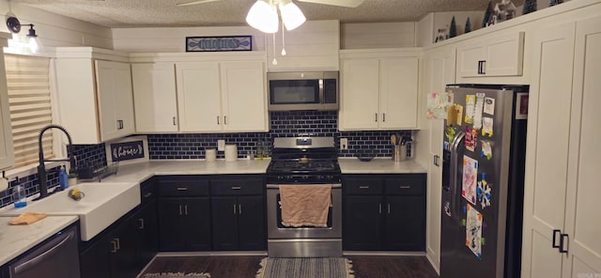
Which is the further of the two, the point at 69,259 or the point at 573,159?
the point at 69,259

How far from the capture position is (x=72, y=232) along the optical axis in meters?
2.64

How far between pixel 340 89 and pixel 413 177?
1.11 metres

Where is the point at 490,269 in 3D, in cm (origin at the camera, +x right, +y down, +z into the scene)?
(102, 70, 224)

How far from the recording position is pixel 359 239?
4.06 meters

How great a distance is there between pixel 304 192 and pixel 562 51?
2541mm

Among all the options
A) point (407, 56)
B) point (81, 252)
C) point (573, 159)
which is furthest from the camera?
point (407, 56)

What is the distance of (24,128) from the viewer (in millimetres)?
3158

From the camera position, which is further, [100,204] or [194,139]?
[194,139]

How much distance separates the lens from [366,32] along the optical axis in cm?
440

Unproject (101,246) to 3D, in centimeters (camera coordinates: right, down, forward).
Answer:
(-144, 78, 302)

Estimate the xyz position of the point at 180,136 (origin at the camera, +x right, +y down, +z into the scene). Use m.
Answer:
(-1.34, -0.03, 4.66)

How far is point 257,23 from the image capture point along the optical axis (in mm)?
1850

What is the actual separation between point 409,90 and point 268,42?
148 centimetres

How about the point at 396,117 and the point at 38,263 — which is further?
the point at 396,117

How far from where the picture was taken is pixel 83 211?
276 cm

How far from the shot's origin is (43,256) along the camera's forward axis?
91.7 inches

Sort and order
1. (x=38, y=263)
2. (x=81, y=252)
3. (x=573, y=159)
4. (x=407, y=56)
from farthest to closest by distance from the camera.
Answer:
(x=407, y=56)
(x=81, y=252)
(x=38, y=263)
(x=573, y=159)

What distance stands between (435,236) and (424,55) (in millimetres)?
1693

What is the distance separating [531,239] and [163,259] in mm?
3300

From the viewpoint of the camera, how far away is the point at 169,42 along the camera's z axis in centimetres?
446

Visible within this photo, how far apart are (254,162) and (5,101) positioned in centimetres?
243

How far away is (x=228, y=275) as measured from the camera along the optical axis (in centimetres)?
377
